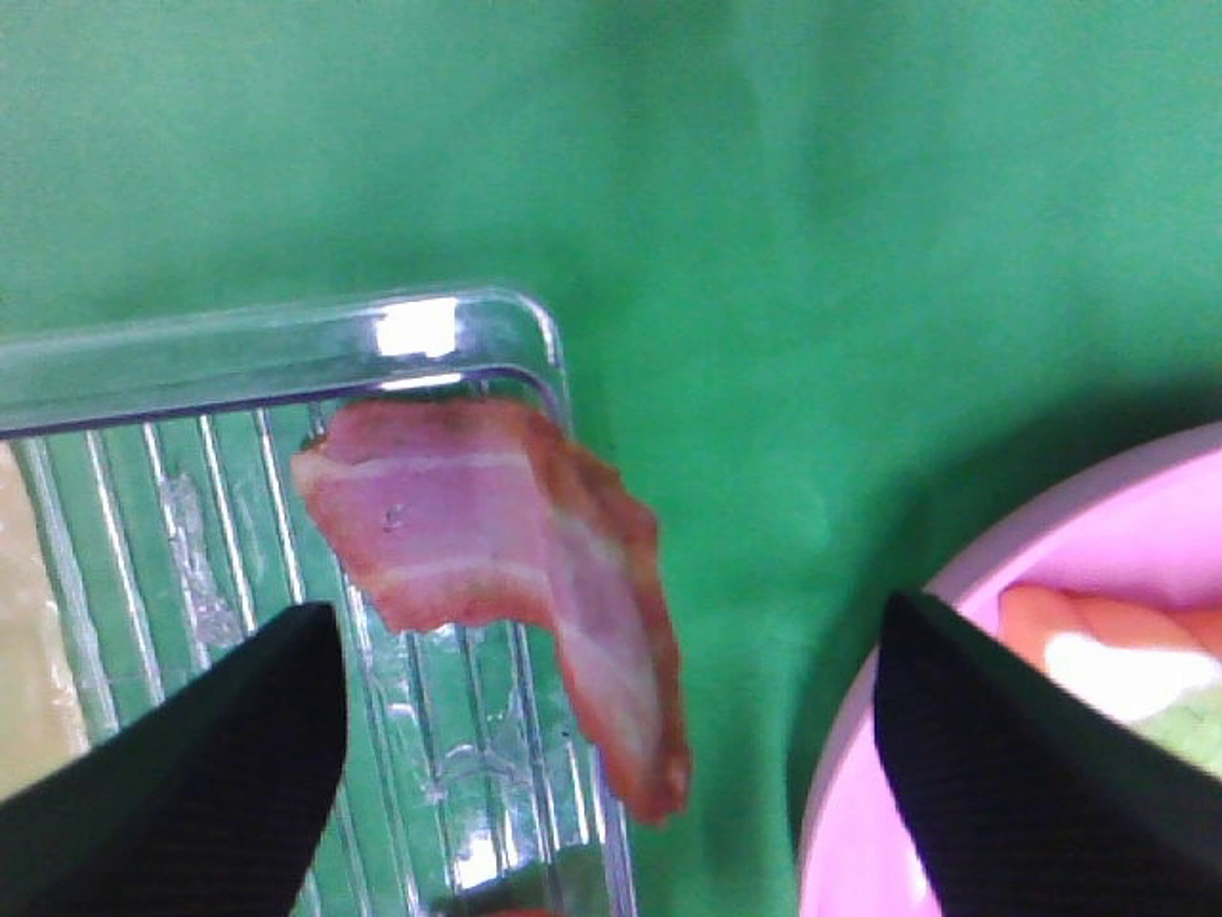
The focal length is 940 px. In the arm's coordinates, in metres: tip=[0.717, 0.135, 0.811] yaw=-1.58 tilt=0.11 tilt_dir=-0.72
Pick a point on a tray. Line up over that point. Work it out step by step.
Tray: at (485, 812)
Spot straight below the gripper: (606, 664)
Gap right in the image ≈ -0.018 m
Gap up in the image ≈ -0.081 m
Image right, in the arm's axes = (cos(yaw), sin(yaw)) = (cos(-1.58), sin(-1.58)) = (-0.009, -1.000)
Image up, in the arm's axes = (-sin(yaw), cos(yaw)) = (1.000, -0.009)
Move = gap right × image right + gap up × image up = -0.018 × (-0.009, -1.000) + (-0.081) × (1.000, -0.009) = (-0.081, 0.019) m
Goal = tip + move = (0.717, 0.135) + (-0.081, 0.019) = (0.636, 0.154) m
Distance to move = √((-0.081)² + 0.019²) = 0.083 m
Already lined up (within 0.02 m)? 0.083 ≥ 0.02, so no
